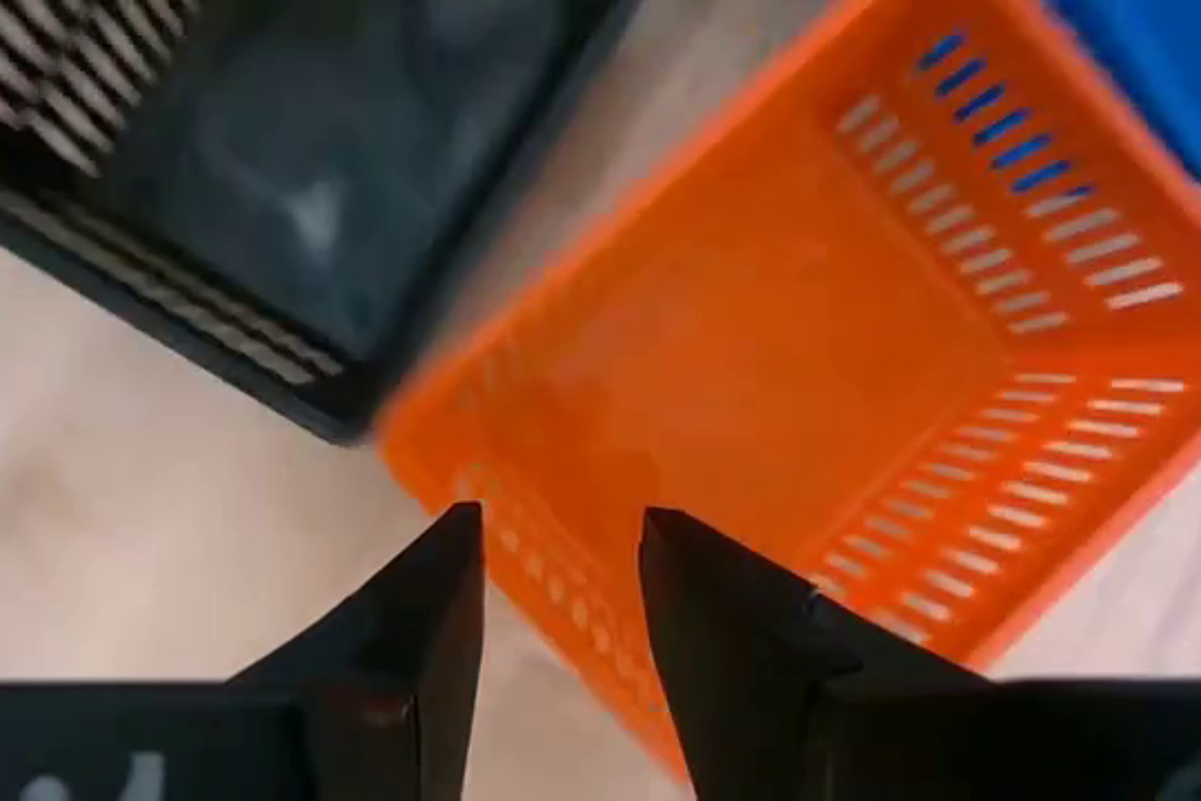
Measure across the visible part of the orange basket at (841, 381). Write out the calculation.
Physical size ≈ 15.1 cm
Opposite edges: (555, 645), (1148, 133)
Apparent size = √((1148 - 555)² + (645 - 133)²) = 783 px
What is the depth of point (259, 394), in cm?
13.1
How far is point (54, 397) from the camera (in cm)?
18.4
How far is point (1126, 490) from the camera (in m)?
0.144
